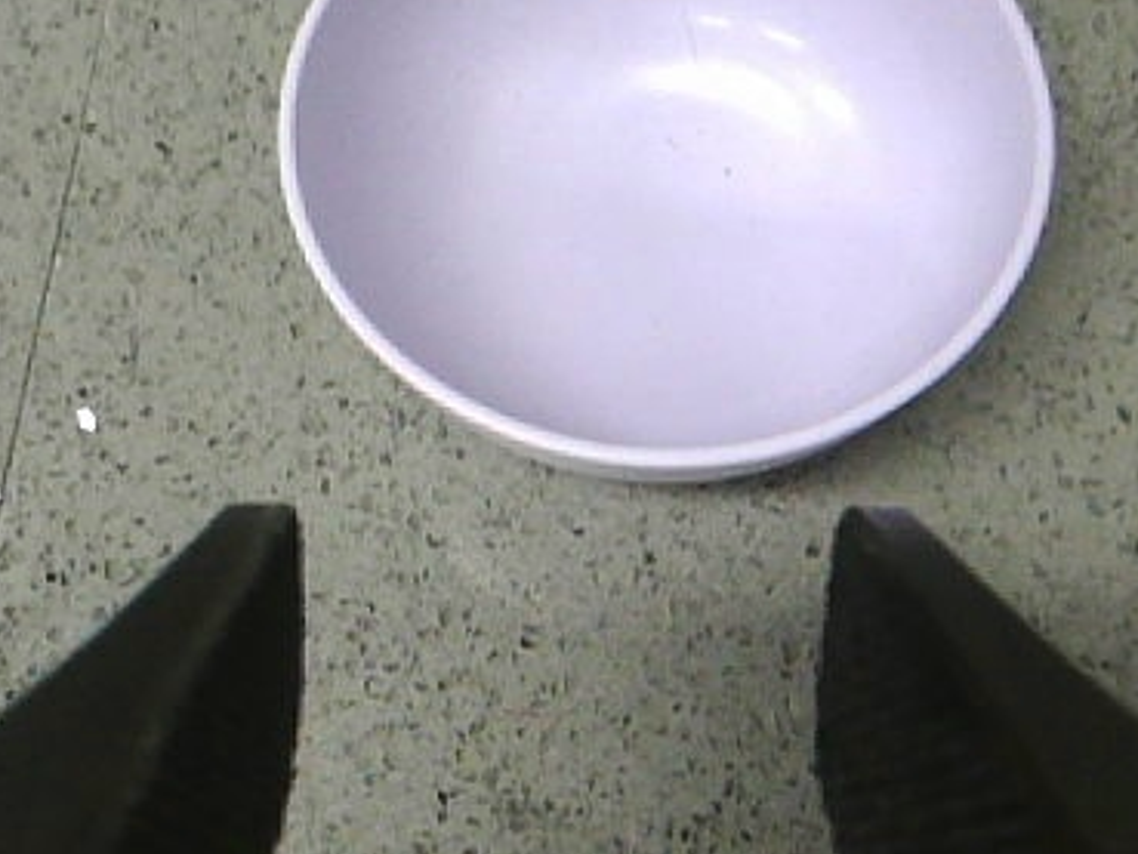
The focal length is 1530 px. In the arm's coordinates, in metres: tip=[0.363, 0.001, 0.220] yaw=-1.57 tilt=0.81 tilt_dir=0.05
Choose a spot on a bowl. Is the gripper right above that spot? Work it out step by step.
Bowl: at (667, 115)
Where the gripper would land: (591, 810)
Offset right in the picture ≈ 0.016 m
Offset up in the picture ≈ 0.135 m
Picture right, in the arm's axes = (cos(yaw), sin(yaw)) = (cos(-1.57), sin(-1.57)) = (0.001, -1.000)
Picture up, in the arm's axes = (-sin(yaw), cos(yaw)) = (1.000, 0.001)
Move = offset right × picture right + offset up × picture up = 0.016 × (0.001, -1.000) + 0.135 × (1.000, 0.001) = (0.135, -0.016) m
Goal = tip + move = (0.363, 0.001) + (0.135, -0.016) = (0.498, -0.015) m
Length of the move = √(0.135² + (-0.016)²) = 0.136 m
Lined up (within 0.02 m)? 0.136 ≥ 0.02, so no
